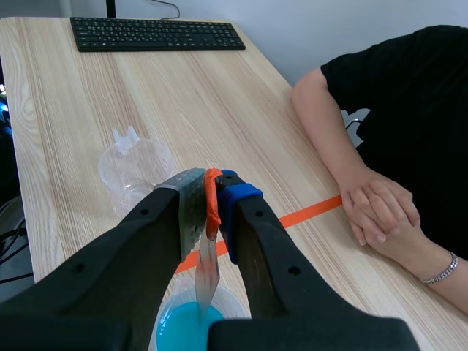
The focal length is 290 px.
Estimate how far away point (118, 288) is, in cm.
7.0
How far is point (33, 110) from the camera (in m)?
0.485
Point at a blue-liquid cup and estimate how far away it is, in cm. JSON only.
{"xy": [183, 300], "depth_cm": 34.2}
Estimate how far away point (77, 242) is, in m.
0.373
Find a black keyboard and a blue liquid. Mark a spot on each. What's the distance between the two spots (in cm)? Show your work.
Black keyboard: pixel (96, 34), depth ≈ 64.1 cm
Blue liquid: pixel (180, 332), depth ≈ 32.3 cm
Gap in the image plane ≈ 55.8 cm
Depth gap = 64.1 - 32.3 = 31.8 cm
Total distance = sqrt(gap in the image plane^2 + depth gap^2) = sqrt(55.8^2 + 31.8^2) = 64.2 cm
